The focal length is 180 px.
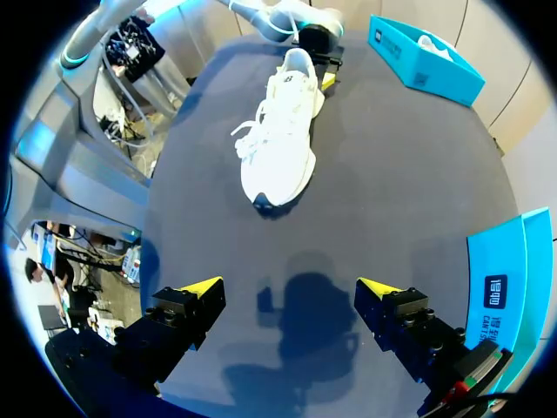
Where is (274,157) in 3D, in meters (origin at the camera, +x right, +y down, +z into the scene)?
(-0.021, -0.074, 0.229)

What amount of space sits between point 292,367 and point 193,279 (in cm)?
21.0

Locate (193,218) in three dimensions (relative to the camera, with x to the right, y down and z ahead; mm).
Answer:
(-169, 7, 287)

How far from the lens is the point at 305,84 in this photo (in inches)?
9.60

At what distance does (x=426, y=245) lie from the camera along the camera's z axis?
0.231 m

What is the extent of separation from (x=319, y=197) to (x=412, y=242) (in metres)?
0.164

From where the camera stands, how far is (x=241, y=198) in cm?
28.7

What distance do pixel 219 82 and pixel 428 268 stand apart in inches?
26.23

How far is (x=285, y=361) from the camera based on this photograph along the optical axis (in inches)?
8.13

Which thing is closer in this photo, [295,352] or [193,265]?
[295,352]

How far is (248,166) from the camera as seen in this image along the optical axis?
0.240 m

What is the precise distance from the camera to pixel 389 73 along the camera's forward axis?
357 mm

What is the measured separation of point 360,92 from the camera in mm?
334

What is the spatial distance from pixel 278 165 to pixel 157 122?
2.358 metres

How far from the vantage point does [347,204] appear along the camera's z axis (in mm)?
265

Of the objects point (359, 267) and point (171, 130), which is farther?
point (171, 130)

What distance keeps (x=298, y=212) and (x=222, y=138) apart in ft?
0.727

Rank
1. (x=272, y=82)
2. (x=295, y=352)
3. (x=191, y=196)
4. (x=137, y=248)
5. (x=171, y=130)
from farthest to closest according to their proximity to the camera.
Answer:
(x=137, y=248)
(x=171, y=130)
(x=191, y=196)
(x=272, y=82)
(x=295, y=352)

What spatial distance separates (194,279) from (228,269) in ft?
0.223

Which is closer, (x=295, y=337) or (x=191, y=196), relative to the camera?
(x=295, y=337)

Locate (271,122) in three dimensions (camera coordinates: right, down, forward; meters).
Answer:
(-0.027, -0.130, 0.235)

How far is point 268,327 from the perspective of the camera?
0.741ft

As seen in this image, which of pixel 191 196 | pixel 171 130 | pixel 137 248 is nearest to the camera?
pixel 191 196
